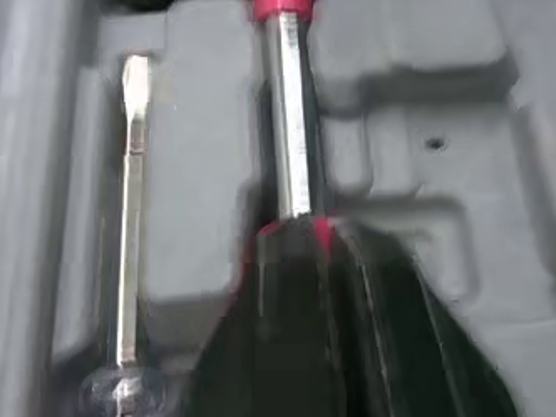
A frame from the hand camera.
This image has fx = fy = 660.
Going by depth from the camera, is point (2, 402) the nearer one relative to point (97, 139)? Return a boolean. True
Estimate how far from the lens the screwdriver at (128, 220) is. 10.8 cm
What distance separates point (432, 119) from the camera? 12.3 cm
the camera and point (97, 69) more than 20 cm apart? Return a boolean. False
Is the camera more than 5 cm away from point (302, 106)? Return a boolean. True
